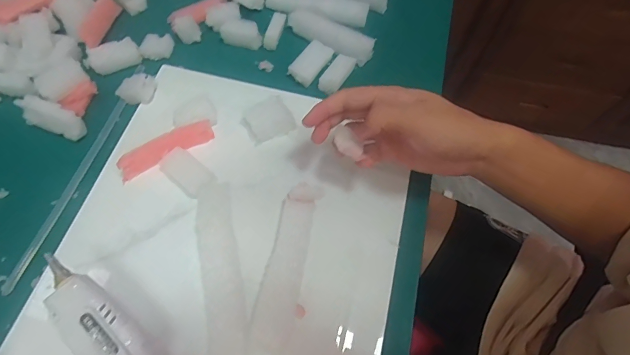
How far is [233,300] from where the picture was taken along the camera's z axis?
1.082 ft

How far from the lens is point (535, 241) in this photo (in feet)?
1.657

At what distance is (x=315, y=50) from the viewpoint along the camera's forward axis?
0.455m

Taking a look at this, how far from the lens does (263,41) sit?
0.469 metres

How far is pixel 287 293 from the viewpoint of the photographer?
0.334 m

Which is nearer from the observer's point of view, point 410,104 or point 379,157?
point 410,104

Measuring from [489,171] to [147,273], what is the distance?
1.013 ft

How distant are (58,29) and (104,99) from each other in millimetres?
130

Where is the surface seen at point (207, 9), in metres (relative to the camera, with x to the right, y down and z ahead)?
(-0.136, -0.212, 0.483)

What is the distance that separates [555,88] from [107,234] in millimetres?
1218

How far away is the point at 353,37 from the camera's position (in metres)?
0.455

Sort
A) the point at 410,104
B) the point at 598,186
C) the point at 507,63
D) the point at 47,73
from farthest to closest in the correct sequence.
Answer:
the point at 507,63
the point at 47,73
the point at 598,186
the point at 410,104

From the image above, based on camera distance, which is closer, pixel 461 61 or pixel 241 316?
pixel 241 316

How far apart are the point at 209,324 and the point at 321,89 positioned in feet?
0.886

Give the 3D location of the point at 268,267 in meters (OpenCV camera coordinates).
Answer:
(-0.042, 0.080, 0.343)

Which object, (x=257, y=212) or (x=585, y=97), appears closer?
(x=257, y=212)

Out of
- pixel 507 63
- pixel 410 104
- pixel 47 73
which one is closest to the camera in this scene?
pixel 410 104

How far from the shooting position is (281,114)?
405 mm

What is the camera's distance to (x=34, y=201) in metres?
0.377

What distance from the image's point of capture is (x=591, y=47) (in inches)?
39.11

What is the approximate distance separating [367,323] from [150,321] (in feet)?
0.597

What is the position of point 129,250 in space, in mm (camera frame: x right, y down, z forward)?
(-170, 67, 350)

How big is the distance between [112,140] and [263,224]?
194mm
